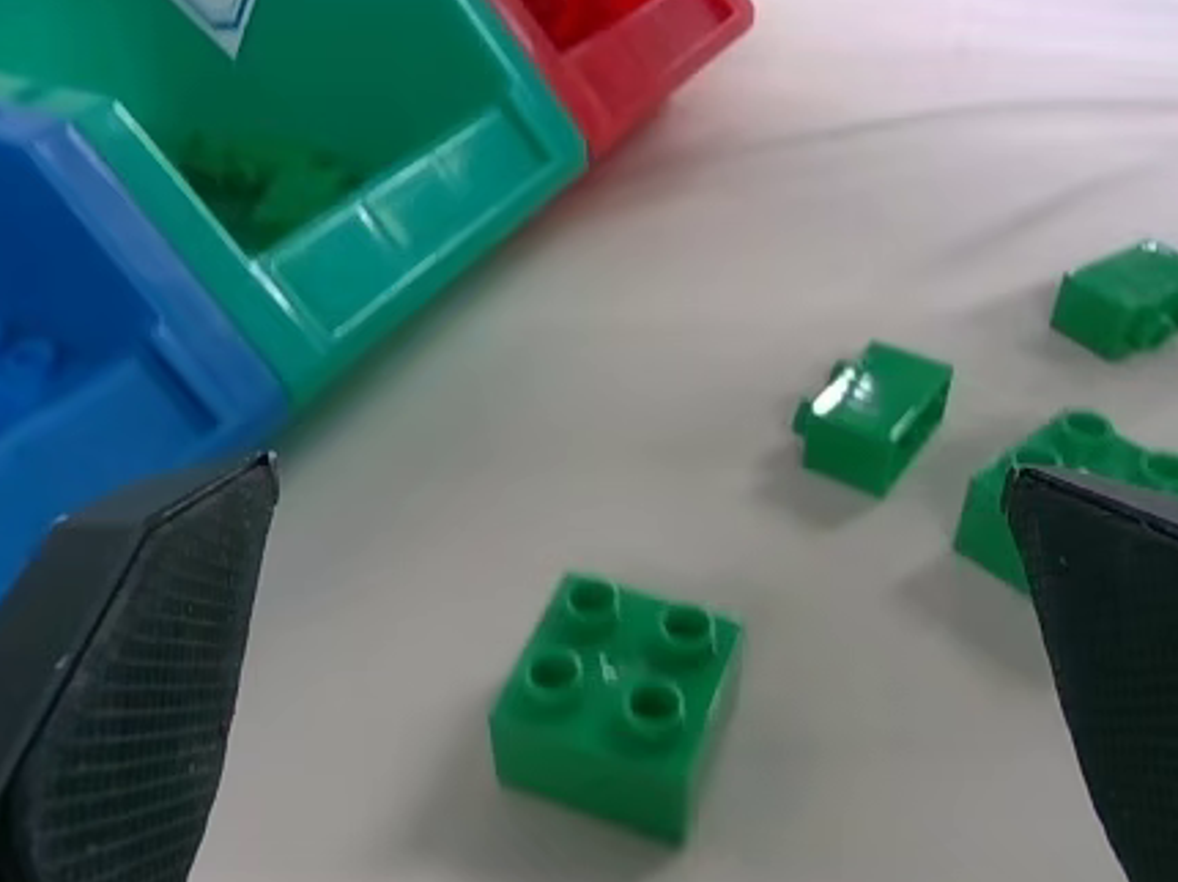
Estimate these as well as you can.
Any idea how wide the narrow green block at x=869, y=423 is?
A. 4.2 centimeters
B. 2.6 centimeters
B
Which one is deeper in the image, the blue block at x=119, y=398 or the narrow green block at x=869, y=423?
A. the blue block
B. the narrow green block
B
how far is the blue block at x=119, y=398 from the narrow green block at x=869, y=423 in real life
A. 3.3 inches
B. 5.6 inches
B
